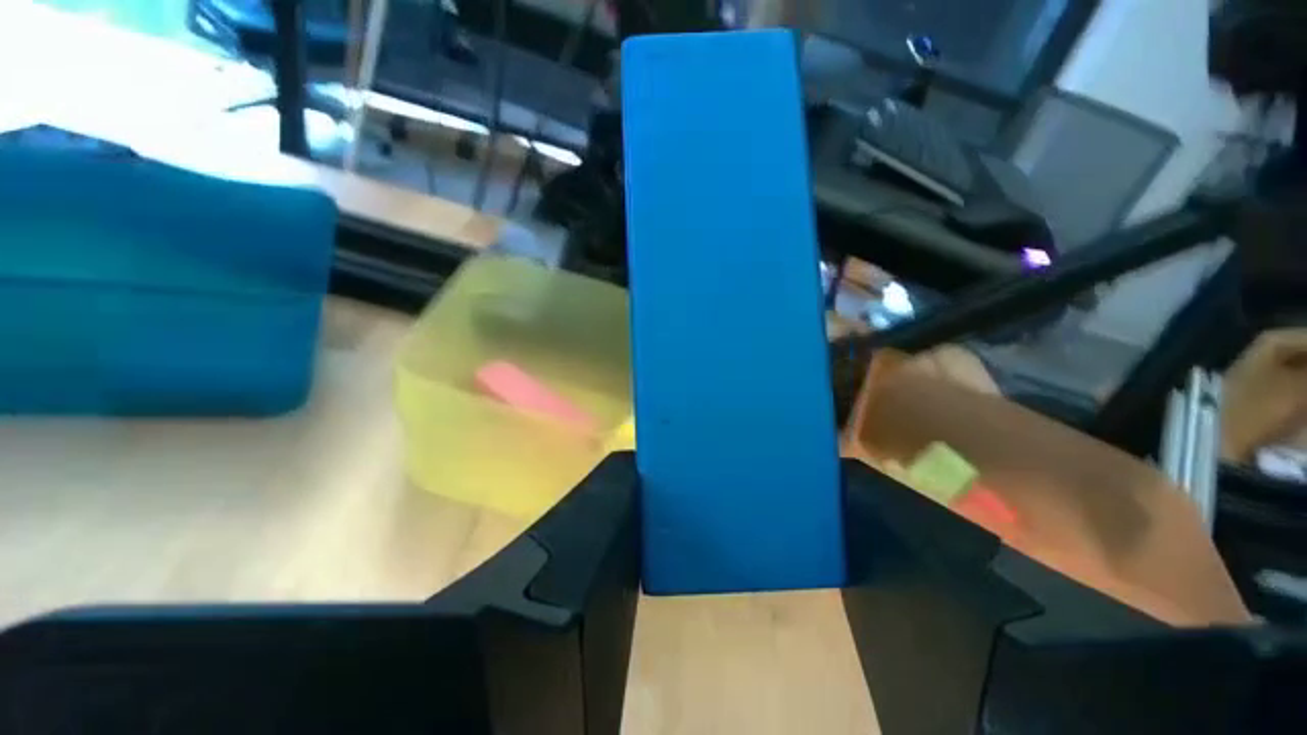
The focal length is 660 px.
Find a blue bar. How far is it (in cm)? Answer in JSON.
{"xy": [730, 307], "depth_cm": 10.0}
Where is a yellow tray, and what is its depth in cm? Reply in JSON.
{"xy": [474, 409], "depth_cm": 27.0}
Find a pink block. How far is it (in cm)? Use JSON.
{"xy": [540, 393], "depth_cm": 35.5}
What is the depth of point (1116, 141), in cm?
208.6
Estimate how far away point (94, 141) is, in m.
0.438
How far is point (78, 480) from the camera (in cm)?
25.8
